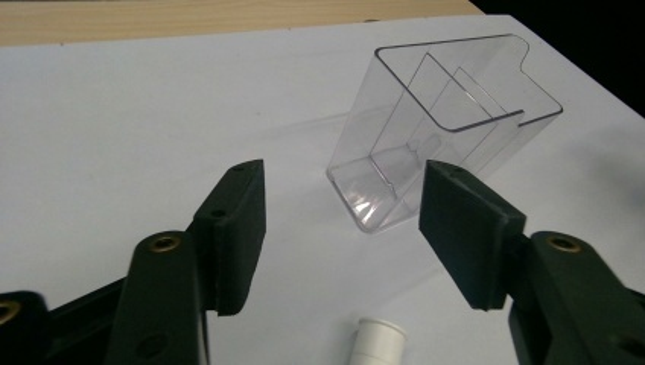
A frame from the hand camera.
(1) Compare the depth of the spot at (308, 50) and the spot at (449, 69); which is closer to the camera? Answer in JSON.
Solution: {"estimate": "spot at (449, 69)"}
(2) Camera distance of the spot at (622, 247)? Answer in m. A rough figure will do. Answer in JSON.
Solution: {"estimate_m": 0.28}
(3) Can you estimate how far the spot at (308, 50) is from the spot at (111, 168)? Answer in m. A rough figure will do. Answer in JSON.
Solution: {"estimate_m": 0.21}
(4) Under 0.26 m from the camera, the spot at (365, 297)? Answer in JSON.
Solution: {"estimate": true}
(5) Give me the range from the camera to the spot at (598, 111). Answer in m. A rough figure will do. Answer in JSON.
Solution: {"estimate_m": 0.42}
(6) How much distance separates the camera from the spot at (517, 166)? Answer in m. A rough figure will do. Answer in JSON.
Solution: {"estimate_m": 0.31}
